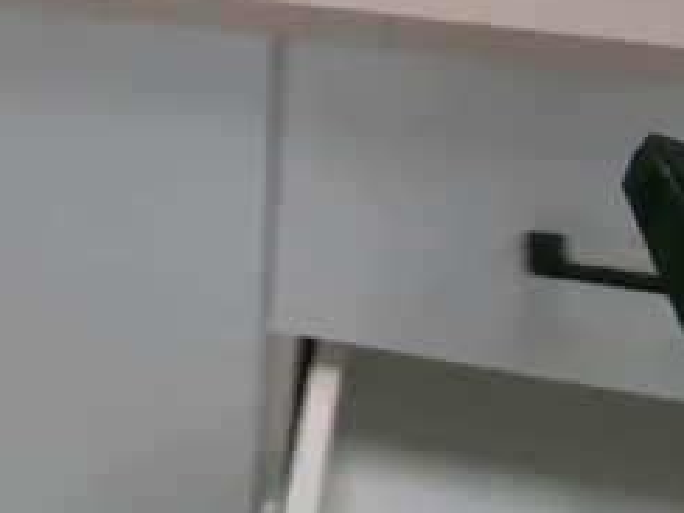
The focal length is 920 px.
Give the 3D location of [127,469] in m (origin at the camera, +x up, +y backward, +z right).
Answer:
(-0.167, -0.705, -0.169)

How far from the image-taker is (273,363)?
23.72 inches

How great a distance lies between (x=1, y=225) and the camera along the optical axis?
543 mm

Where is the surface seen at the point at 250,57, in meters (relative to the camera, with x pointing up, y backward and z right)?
(0.097, -0.442, -0.046)

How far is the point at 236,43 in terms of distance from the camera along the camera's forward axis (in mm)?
436

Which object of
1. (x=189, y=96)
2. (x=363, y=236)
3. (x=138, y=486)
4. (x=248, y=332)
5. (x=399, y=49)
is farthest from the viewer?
(x=138, y=486)

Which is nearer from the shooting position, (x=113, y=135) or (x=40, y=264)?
(x=113, y=135)

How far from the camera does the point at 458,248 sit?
514 mm

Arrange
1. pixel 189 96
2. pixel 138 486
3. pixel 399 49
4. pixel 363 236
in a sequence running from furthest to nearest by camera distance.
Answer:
1. pixel 138 486
2. pixel 363 236
3. pixel 189 96
4. pixel 399 49

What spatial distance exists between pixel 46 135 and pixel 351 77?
176mm

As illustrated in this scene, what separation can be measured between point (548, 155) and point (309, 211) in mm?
128

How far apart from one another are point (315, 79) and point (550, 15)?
0.367 feet

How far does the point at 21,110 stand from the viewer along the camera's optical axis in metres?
0.48

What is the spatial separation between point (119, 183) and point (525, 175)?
22.1 centimetres

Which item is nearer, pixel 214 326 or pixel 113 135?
pixel 113 135

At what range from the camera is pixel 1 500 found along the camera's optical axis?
0.77 m

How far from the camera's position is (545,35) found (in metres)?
0.40

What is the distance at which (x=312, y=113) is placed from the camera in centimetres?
46.3

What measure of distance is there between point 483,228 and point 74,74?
0.761 ft

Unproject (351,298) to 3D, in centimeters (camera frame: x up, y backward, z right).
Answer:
(-2.5, -54.9, 0.4)

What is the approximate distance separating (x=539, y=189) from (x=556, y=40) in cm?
9.5

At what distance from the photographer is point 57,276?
0.57 meters

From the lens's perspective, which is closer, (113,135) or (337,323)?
(113,135)
